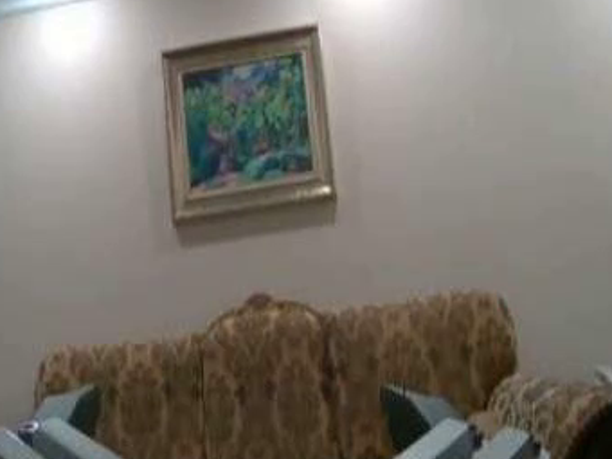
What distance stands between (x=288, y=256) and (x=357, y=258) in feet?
1.066

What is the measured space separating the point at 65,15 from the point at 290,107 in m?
1.245

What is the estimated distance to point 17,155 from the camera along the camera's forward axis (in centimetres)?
281.7

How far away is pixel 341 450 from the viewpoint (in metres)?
2.405

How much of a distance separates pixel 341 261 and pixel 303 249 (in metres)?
0.185

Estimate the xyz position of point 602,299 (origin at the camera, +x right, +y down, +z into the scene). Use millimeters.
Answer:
(1332, 238, 2933)

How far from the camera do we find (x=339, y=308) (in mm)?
2843

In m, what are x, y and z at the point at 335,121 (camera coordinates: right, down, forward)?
(0.132, -0.401, 2.940)

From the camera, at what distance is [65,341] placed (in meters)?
2.732

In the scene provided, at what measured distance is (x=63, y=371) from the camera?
242.8 centimetres

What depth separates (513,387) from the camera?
2.354 m

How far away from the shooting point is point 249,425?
2.435 metres

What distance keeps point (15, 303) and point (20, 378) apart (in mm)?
282

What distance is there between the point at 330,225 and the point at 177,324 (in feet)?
2.699

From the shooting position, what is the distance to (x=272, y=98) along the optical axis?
9.601 feet

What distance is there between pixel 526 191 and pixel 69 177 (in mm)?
2229

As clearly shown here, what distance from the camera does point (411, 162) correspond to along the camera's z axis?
2944 mm

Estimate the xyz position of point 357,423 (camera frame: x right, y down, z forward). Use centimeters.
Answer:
(19.4, 58.7, 244.1)
